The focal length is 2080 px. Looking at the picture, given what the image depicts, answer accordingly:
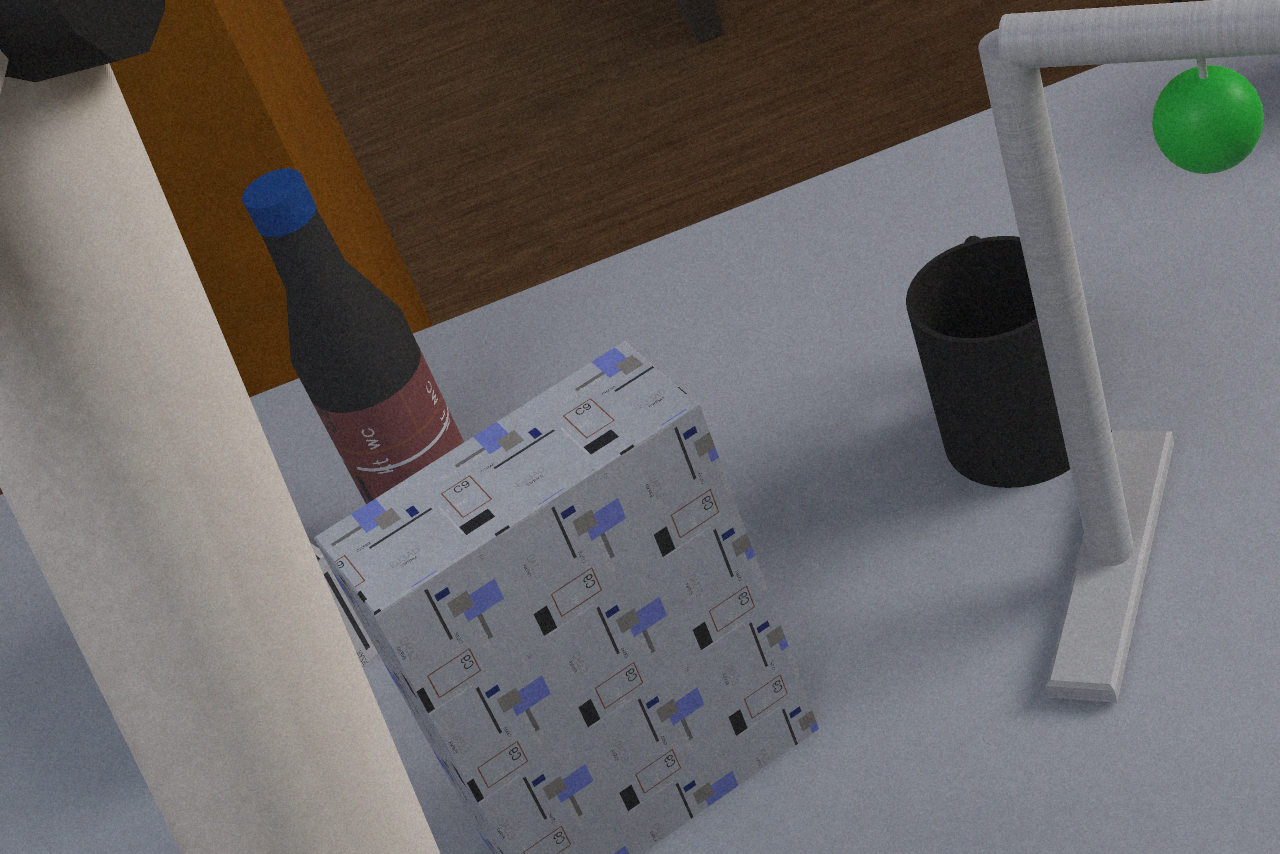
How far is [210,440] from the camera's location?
546mm

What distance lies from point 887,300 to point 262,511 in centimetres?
63.9

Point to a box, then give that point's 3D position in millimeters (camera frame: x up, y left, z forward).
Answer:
(578, 616), at (-76, 25, 831)

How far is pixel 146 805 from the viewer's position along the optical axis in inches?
40.51

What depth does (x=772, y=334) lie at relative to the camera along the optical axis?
45.51 inches

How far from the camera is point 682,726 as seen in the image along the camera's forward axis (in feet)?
2.927

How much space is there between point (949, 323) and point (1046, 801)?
10.26 inches

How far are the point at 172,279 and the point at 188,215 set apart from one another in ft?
4.591

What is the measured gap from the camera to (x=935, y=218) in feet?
3.904

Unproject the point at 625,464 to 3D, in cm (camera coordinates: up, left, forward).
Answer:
(-1.5, 0.6, 80.6)

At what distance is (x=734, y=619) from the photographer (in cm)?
87.8

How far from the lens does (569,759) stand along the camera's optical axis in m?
0.866

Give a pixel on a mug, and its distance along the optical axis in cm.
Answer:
(987, 374), 96.8 cm

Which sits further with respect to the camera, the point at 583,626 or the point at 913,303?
the point at 913,303

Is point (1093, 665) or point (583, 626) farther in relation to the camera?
point (1093, 665)

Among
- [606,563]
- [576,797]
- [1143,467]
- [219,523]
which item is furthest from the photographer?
[1143,467]

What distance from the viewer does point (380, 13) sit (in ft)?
11.372

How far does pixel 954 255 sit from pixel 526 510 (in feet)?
1.029

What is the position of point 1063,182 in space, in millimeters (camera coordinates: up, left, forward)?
(138, -240, 1180)
